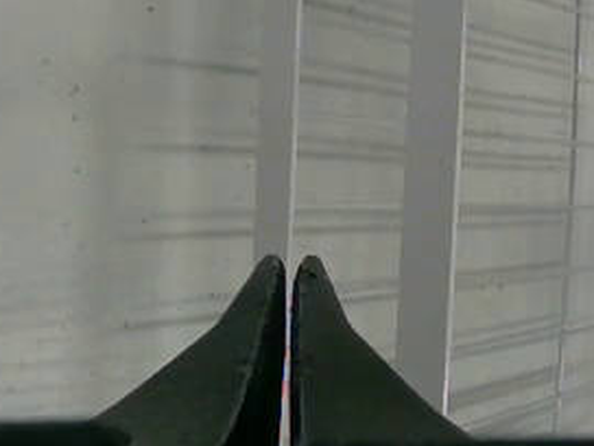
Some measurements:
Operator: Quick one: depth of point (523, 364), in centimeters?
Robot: 40.6
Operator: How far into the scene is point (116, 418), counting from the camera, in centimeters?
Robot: 8.7
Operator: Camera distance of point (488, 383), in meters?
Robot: 0.388
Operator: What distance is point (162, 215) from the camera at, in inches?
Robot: 10.1
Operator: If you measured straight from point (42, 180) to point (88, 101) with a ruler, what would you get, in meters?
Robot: 0.025
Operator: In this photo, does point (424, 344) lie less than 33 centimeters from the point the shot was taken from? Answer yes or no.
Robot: Yes
